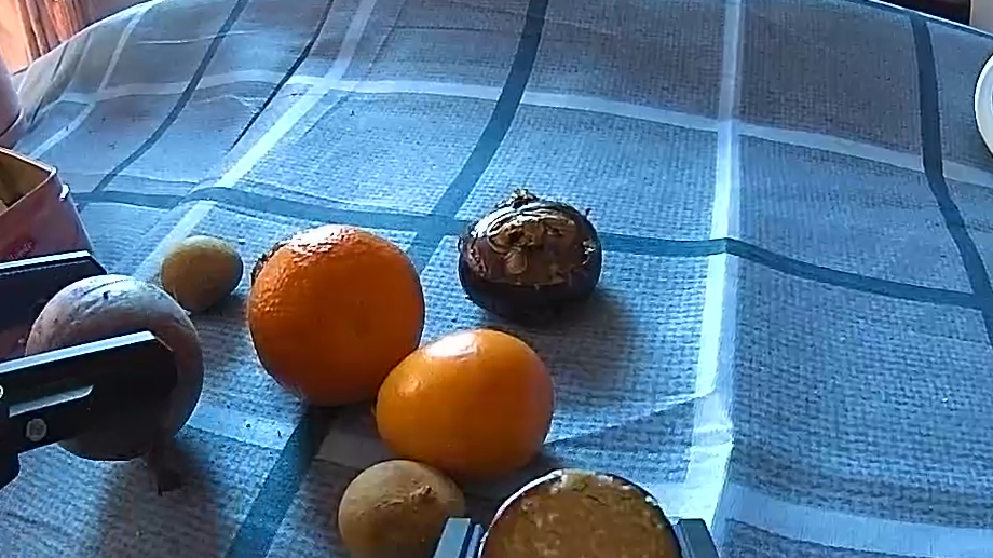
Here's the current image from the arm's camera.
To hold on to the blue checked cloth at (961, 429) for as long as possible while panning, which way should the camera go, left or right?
right

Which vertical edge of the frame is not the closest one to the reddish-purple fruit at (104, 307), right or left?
right

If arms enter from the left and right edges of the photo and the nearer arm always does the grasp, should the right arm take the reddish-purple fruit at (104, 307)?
no

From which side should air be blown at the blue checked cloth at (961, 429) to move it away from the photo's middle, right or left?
left

